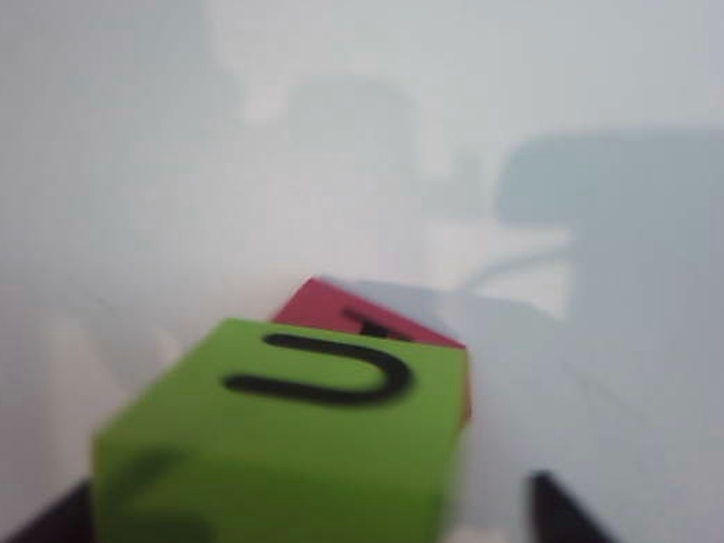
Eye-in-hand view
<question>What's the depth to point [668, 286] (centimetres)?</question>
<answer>About 17.5 cm</answer>
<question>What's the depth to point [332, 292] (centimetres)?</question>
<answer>About 18.8 cm</answer>
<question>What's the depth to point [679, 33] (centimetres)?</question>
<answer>About 16.7 cm</answer>
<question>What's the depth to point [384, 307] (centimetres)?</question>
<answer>About 18.8 cm</answer>
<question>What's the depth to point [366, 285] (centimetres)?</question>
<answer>About 18.9 cm</answer>
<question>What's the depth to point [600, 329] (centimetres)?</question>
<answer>About 18.0 cm</answer>
